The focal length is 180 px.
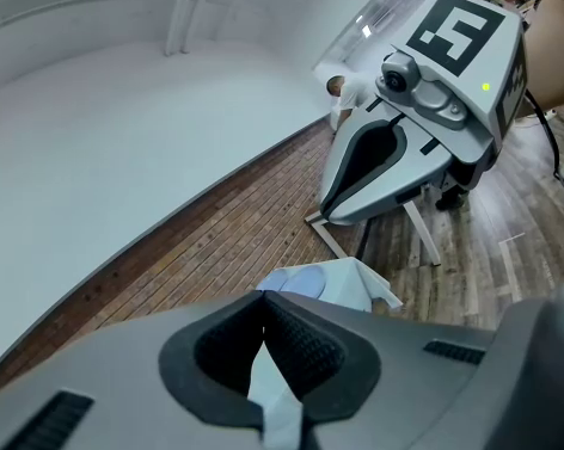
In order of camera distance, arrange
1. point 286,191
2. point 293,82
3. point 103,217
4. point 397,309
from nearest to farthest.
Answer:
1. point 103,217
2. point 397,309
3. point 286,191
4. point 293,82

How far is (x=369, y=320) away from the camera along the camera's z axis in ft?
0.248

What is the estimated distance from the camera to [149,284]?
0.792 meters

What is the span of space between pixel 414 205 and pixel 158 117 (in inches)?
68.69

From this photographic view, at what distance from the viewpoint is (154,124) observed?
0.881 metres

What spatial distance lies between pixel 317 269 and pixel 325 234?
79.6cm

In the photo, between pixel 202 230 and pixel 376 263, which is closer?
pixel 202 230

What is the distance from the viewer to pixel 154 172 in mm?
826

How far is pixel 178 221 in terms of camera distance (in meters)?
0.972

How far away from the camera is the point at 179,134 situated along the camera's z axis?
97.0 centimetres

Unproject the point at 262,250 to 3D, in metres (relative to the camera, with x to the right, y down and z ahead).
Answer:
(-0.134, 0.175, 1.248)

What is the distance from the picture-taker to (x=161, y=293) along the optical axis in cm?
81.6

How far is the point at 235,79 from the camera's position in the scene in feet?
4.766

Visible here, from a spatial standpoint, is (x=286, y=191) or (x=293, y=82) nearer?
(x=286, y=191)

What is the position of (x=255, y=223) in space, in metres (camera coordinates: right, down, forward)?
(-0.190, -0.007, 1.276)

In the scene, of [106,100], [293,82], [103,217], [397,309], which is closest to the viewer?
[103,217]

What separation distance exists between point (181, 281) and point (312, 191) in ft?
4.492

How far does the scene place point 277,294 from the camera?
0.337 ft

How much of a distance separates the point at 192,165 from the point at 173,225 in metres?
0.378

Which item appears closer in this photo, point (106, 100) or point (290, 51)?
point (106, 100)

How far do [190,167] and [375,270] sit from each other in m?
1.757

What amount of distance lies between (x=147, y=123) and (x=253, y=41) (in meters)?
2.587

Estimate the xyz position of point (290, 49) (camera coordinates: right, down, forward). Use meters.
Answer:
(0.222, -2.791, 2.160)
